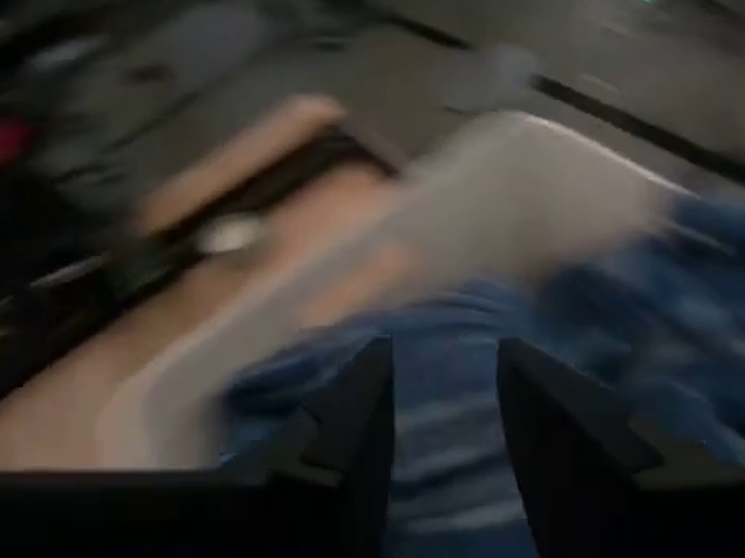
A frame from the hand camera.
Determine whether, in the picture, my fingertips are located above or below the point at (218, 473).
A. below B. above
B
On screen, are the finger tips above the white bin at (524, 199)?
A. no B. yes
A
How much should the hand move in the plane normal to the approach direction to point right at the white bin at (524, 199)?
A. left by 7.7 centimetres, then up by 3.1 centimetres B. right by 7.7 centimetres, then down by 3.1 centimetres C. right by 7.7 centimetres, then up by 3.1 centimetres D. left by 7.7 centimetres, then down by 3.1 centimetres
B
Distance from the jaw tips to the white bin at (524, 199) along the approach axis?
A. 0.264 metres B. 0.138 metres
A
